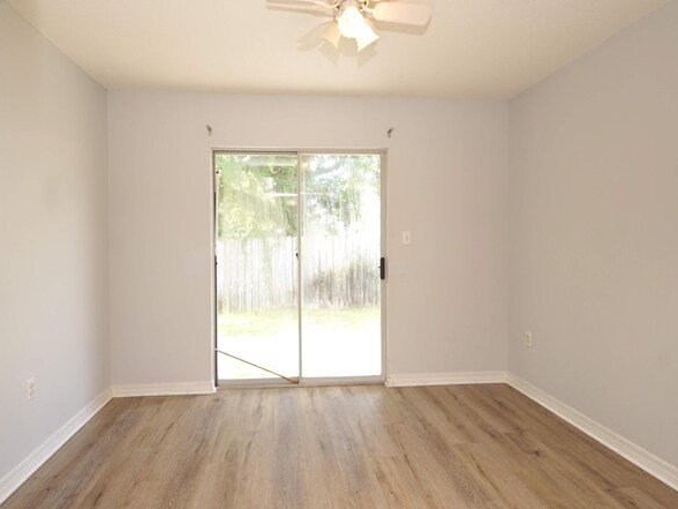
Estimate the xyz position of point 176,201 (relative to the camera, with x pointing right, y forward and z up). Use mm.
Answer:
(-1345, 3452, 440)

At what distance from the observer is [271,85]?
3322 millimetres

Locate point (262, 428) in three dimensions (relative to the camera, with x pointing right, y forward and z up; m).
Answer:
(-0.52, 2.84, -1.18)

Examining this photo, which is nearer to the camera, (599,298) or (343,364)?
(599,298)

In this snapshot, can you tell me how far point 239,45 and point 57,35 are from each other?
107 cm

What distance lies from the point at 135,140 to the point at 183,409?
2.18m

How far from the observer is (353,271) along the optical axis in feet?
12.3

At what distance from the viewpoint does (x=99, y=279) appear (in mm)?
3223

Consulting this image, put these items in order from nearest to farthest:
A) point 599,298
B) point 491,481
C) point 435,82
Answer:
point 491,481 < point 599,298 < point 435,82

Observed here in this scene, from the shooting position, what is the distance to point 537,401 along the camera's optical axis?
3.30 metres

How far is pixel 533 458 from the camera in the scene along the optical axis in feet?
8.03

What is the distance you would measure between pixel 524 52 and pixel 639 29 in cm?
63

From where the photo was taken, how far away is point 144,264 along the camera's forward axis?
3437mm

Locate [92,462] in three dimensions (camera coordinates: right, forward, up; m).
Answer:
(-1.43, 2.41, -1.21)

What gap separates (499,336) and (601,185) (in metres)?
1.63

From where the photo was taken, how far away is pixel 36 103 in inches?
94.3

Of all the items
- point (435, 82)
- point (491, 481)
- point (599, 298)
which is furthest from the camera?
point (435, 82)

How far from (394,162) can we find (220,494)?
277 centimetres

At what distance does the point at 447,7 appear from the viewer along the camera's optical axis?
2.25 m

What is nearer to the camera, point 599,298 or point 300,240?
point 599,298

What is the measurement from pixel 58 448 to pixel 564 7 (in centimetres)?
390

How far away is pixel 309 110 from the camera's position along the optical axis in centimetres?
357

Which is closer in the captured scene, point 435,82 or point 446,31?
point 446,31
